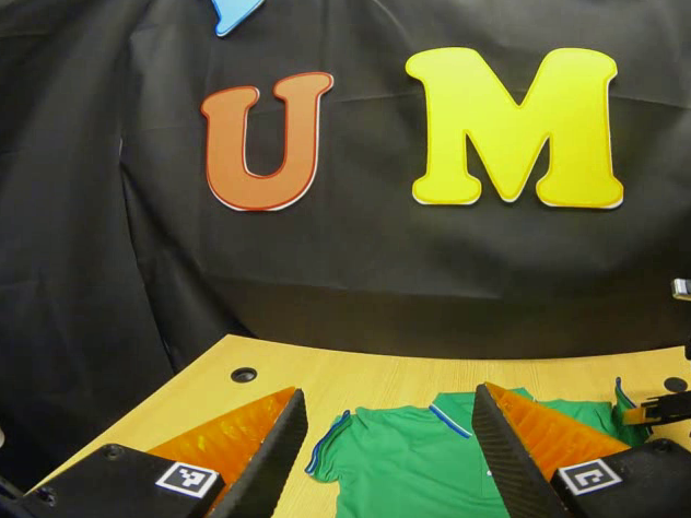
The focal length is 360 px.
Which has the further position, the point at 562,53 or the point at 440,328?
the point at 440,328

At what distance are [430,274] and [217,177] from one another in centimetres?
48.4

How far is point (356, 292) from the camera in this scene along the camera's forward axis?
63.0cm

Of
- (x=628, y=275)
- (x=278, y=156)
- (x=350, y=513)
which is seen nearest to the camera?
(x=350, y=513)

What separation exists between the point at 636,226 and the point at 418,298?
0.413 meters

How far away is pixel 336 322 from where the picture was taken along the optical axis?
0.671 meters

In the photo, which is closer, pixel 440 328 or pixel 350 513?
pixel 350 513

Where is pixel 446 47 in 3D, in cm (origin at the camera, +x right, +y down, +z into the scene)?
(15.2, -39.5, 45.8)

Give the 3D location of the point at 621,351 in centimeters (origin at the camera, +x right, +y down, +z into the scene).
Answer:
(53.2, 21.6, 50.8)

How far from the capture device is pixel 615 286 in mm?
472

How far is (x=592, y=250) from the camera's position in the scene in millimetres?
468

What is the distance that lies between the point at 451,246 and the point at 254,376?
1.459ft

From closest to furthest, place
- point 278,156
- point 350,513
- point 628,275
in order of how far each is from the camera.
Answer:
point 350,513 → point 628,275 → point 278,156

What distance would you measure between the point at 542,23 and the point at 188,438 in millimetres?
690

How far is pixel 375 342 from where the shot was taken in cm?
65.9

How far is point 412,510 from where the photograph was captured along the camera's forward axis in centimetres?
29.3

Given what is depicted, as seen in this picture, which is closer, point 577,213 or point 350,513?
point 350,513

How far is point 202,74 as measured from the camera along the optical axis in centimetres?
65.3

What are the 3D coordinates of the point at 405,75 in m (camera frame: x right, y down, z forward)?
(0.088, -0.344, 0.500)

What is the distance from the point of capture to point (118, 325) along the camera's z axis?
75.9 centimetres

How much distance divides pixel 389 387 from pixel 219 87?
761 mm

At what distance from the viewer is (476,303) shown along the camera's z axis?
564 mm

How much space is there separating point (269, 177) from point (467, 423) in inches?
22.99
